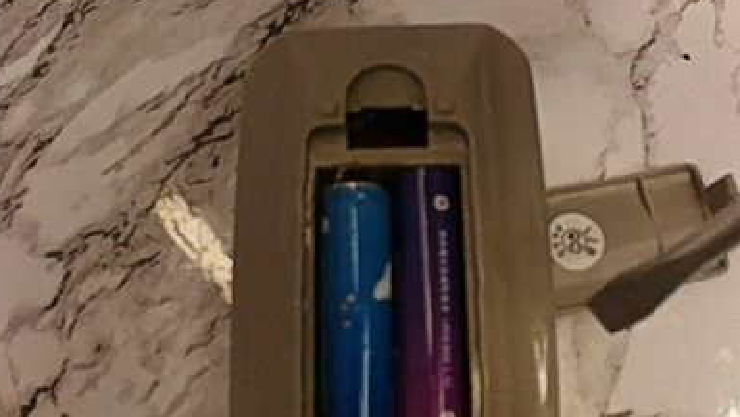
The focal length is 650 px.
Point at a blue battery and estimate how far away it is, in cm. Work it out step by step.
Location: (358, 210)
Edge pixels: (320, 331), (393, 331)
Apparent size = 393 - 320 = 73 px
Physical size ~ 1.0 cm
Distance from the camera = focal length * physical size / apparent size = 650 * 1.0 / 73 = 8.9 cm
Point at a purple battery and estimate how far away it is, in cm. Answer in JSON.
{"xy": [429, 294], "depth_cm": 8.7}
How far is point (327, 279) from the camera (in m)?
0.089
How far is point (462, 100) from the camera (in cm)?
9.8
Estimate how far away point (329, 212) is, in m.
0.092
